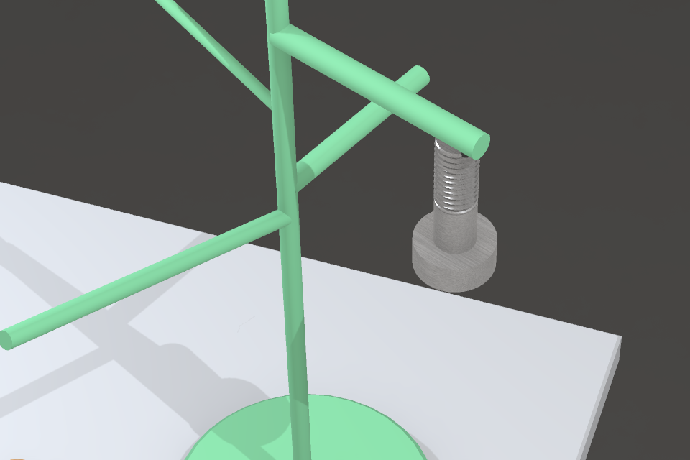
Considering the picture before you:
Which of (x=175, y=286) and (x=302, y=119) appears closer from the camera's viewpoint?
(x=175, y=286)

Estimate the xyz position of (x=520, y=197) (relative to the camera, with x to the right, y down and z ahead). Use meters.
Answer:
(0.198, -0.037, 2.378)

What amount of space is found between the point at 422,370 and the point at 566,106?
1248mm

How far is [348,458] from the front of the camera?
1.21 m

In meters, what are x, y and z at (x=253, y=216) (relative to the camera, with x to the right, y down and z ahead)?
(-0.103, -0.015, 2.365)

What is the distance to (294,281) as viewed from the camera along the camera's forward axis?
1.05 meters

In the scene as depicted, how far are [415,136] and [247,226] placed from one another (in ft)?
4.80

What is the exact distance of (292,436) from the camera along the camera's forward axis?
1.14 m

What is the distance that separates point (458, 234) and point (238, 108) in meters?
1.58

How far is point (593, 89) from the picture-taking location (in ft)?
8.19

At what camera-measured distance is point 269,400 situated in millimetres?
1235

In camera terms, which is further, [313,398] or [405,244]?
[405,244]

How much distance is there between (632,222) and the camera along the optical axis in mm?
2348

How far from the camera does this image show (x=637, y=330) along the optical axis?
2241 millimetres

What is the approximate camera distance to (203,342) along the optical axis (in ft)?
4.22

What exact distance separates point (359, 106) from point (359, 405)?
4.190ft

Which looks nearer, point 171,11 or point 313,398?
point 171,11

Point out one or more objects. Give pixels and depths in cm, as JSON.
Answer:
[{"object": "bolt", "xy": [454, 228], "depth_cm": 92.2}]
